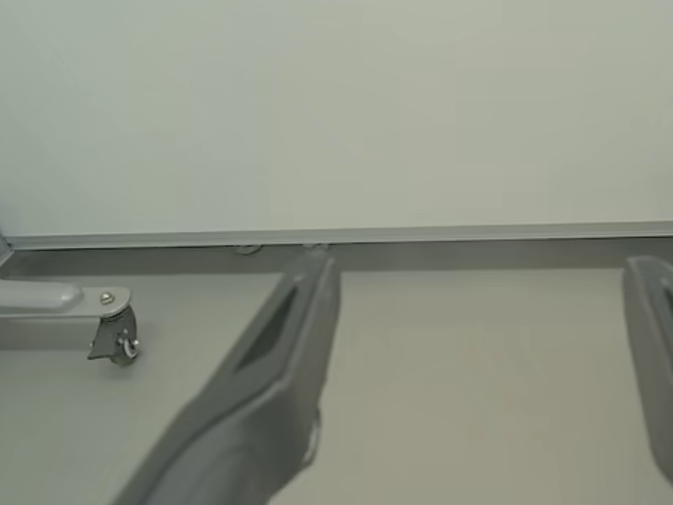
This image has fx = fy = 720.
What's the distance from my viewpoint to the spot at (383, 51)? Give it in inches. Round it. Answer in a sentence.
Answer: It's roughly 29 inches from the lens.
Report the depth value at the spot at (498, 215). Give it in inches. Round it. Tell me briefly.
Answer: Looks like 32 inches.
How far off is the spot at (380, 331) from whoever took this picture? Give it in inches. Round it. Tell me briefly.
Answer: Approximately 34 inches.
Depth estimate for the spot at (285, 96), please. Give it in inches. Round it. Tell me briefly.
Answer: 32 inches or so.
